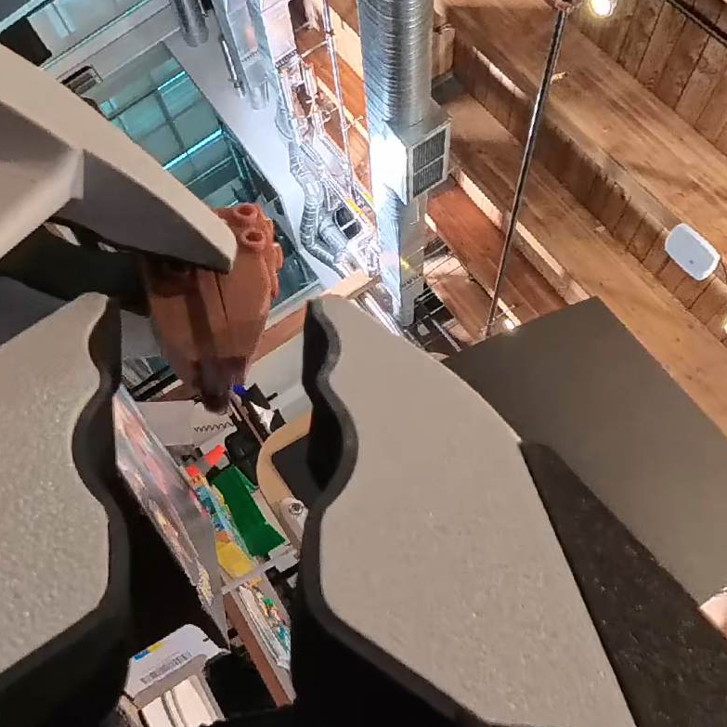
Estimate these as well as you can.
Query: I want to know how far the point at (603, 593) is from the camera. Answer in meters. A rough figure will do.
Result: 0.08m
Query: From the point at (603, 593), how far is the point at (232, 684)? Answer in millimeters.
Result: 1997mm
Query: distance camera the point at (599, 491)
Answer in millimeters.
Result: 730mm
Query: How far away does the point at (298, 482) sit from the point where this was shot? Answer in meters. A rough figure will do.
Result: 0.67m
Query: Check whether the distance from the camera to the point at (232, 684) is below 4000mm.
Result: yes
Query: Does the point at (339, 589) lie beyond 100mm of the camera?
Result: no
